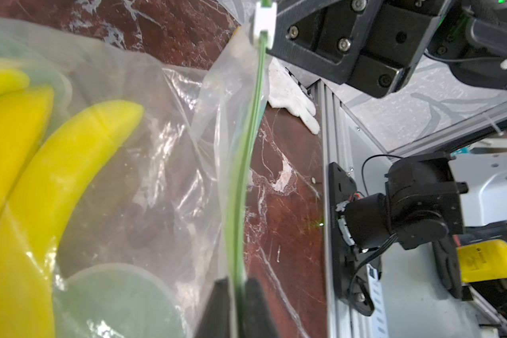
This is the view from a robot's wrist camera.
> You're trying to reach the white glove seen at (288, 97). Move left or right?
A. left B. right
B
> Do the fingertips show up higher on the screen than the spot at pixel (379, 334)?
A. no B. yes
B
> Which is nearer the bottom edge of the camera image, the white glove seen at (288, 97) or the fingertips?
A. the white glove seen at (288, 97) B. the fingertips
B
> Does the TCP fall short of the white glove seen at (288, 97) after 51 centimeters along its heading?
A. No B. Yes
A
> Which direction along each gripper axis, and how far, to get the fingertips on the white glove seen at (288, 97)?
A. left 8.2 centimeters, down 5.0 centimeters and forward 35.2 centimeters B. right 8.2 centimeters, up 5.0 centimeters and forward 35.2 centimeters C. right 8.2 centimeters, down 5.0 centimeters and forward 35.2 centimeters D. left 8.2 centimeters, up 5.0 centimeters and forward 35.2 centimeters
C
